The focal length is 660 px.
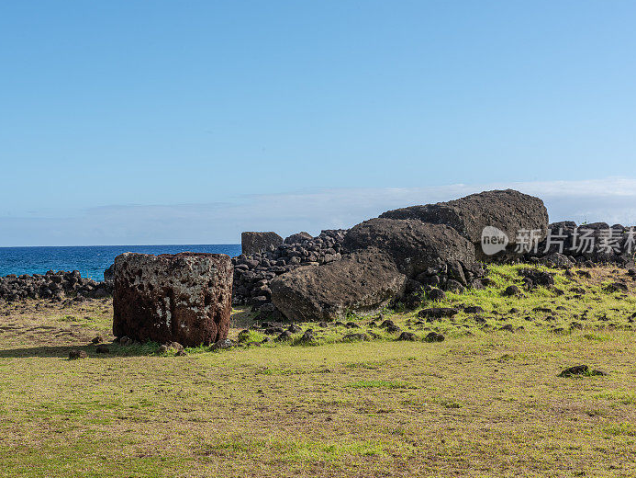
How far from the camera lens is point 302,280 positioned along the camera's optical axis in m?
17.4

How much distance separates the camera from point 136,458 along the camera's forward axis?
6.69 m

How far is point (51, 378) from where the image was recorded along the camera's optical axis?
10892 millimetres

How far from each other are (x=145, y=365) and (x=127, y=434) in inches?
181

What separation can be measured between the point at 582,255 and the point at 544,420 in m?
19.1

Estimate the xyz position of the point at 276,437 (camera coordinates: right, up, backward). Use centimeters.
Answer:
(-46, -220, -732)

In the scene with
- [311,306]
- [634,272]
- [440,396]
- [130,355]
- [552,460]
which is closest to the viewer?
[552,460]

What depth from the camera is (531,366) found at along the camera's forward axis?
11.4 metres

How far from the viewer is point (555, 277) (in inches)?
820

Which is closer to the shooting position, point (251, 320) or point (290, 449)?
point (290, 449)

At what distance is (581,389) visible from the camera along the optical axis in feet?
31.4

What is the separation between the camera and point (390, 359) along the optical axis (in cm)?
1214

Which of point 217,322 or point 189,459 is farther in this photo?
point 217,322

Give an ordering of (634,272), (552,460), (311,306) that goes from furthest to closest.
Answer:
1. (634,272)
2. (311,306)
3. (552,460)

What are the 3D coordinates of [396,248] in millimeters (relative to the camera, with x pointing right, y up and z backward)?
(2320, -285, -19376)

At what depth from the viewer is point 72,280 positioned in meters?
25.8

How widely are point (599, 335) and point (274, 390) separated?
27.5 ft

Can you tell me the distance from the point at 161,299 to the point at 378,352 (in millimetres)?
4569

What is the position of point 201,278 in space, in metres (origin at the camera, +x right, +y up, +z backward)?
(-2.39, -0.80, -13.54)

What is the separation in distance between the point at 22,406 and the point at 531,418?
262 inches

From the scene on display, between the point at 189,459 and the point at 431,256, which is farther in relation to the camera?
the point at 431,256

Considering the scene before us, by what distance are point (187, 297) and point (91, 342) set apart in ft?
10.6

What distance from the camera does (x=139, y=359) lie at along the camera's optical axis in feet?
41.3
